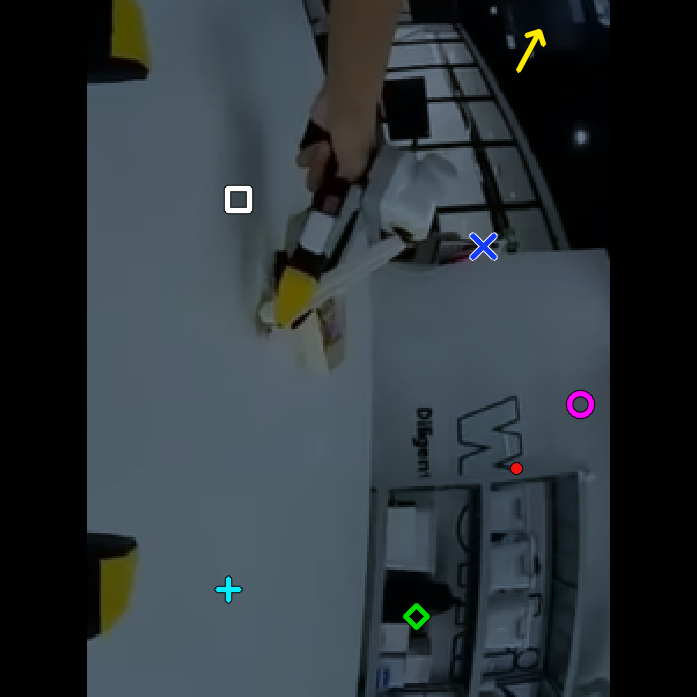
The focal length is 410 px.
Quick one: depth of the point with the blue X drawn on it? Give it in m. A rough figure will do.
Roughly 2.7 meters

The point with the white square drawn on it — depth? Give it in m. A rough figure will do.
Roughly 0.3 meters

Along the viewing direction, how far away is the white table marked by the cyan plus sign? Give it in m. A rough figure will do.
Roughly 0.3 meters

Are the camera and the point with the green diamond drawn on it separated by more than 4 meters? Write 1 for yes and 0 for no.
0

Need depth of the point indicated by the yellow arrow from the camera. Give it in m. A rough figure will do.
Roughly 0.6 meters

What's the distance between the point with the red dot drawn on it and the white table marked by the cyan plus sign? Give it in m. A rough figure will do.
Roughly 2.6 meters

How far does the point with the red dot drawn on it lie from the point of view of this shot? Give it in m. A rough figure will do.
Roughly 2.5 meters

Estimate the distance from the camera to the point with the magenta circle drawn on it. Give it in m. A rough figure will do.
Roughly 2.5 meters

